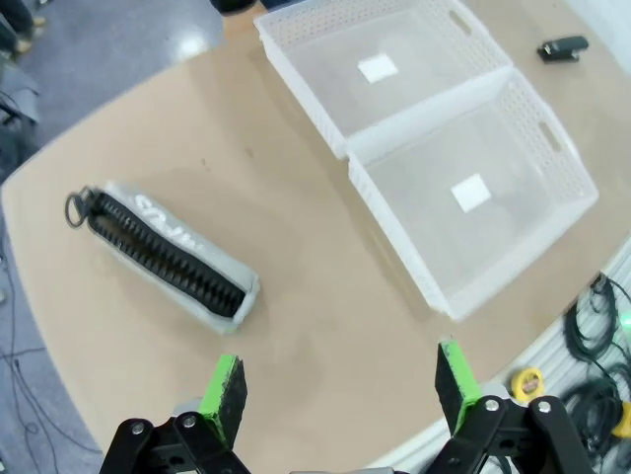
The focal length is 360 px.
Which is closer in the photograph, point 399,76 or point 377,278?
point 377,278

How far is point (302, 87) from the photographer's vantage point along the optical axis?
37.4 cm

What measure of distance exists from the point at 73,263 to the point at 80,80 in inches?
62.44

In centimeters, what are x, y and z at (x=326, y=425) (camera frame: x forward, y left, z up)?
(37.9, -1.4, -21.4)

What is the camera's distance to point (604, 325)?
558 millimetres

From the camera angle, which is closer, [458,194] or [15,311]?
[458,194]

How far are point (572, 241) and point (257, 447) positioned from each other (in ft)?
1.692

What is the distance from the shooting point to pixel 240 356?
15.21 inches

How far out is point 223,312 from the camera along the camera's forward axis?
324 mm

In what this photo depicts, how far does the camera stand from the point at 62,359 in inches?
14.49

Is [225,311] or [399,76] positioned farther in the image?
[399,76]

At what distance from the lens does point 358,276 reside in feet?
1.340

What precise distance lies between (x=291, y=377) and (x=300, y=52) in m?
0.422

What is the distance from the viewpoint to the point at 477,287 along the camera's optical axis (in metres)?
0.369

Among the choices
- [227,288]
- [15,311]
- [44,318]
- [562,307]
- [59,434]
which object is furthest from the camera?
[15,311]

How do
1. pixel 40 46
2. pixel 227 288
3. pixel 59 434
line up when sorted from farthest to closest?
1. pixel 40 46
2. pixel 59 434
3. pixel 227 288

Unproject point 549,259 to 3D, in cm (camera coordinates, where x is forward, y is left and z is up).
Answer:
(42.7, -33.1, -2.6)

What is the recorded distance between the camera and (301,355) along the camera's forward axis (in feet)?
1.282

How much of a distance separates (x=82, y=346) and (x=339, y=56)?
518 millimetres

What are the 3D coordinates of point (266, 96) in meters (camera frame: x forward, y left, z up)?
(0.441, 0.063, 0.190)

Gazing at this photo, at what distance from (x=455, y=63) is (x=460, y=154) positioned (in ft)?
0.513

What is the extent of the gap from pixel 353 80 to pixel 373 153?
12.6cm

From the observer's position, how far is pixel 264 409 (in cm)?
37.8
